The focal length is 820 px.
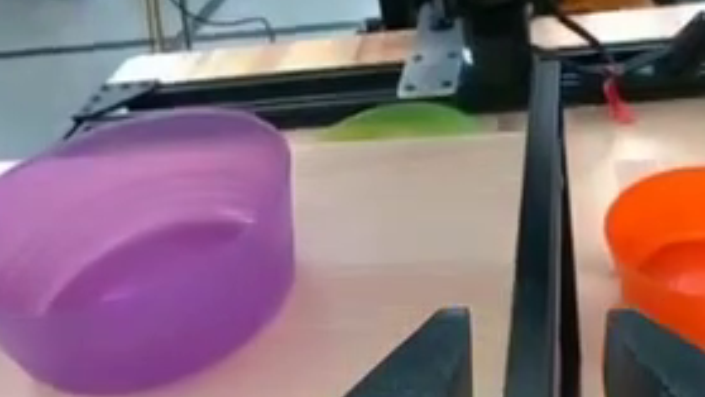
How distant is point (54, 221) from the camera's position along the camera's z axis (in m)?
0.32

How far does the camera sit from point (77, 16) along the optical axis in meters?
3.65

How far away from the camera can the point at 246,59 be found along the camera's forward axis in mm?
844

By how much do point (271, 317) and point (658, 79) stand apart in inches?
17.90

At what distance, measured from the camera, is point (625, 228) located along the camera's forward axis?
0.47 metres

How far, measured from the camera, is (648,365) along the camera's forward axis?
3.27 inches

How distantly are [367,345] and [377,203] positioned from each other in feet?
0.27

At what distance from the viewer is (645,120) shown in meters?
0.61

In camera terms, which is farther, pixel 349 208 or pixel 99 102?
pixel 99 102

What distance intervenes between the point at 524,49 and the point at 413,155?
31.9 cm

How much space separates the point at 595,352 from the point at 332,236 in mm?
193

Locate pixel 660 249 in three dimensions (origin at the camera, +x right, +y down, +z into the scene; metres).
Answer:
(0.188, 0.031, 0.479)

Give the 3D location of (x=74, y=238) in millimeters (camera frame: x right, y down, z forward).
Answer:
(-105, 16, 329)

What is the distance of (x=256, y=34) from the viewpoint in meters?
2.98

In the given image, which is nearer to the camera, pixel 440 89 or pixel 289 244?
pixel 289 244

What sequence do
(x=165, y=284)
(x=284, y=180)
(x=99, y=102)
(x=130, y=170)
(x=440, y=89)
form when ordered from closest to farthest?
1. (x=165, y=284)
2. (x=284, y=180)
3. (x=130, y=170)
4. (x=440, y=89)
5. (x=99, y=102)

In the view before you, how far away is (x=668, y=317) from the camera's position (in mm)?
420

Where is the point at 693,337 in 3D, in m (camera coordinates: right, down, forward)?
(0.183, 0.075, 0.419)

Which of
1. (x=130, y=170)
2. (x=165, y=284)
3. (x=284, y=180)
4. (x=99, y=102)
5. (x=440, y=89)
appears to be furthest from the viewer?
(x=99, y=102)

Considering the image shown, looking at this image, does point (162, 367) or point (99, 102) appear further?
point (99, 102)

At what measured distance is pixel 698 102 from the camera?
62.0 centimetres

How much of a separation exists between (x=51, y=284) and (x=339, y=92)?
0.43 metres

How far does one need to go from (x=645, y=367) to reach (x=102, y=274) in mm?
278
